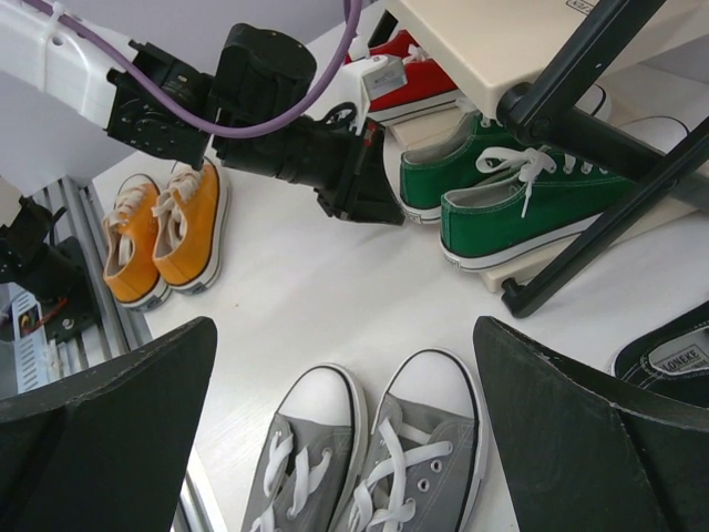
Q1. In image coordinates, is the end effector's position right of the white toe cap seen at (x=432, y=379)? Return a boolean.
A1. False

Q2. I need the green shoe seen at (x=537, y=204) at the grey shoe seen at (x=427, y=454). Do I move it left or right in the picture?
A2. Left.

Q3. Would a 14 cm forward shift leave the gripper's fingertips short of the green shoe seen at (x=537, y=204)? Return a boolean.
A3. True

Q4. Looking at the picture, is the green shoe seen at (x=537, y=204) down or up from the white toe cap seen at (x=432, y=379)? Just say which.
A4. Up.

